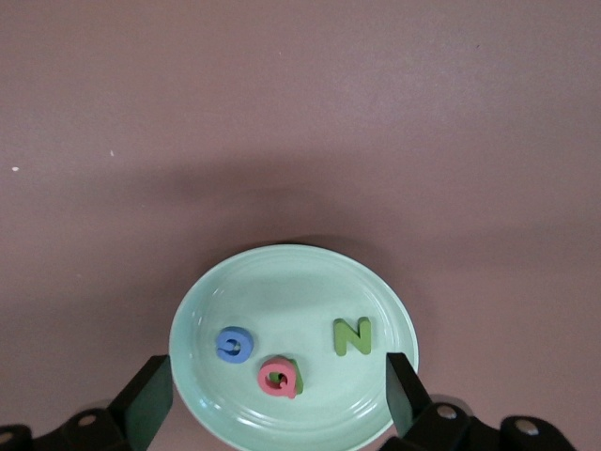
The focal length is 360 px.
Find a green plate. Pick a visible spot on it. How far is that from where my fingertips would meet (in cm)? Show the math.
Where the fingertips would meet: at (278, 359), depth ~ 16.4 cm
Green plate: at (283, 291), depth ~ 29.7 cm
Ahead = object depth - fingertip depth = 29.7 - 16.4 = 13.3 cm
Right of the fingertips ~ -0.5 cm
Down from the fingertips ~ -0.7 cm
Straight-line distance = sqrt(ahead**2 + right**2 + down**2) = sqrt(13.3**2 + (-0.5)**2 + (-0.7)**2) = 13.3 cm
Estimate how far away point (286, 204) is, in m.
0.28
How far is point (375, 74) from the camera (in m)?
0.26
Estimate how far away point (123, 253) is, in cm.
30.0
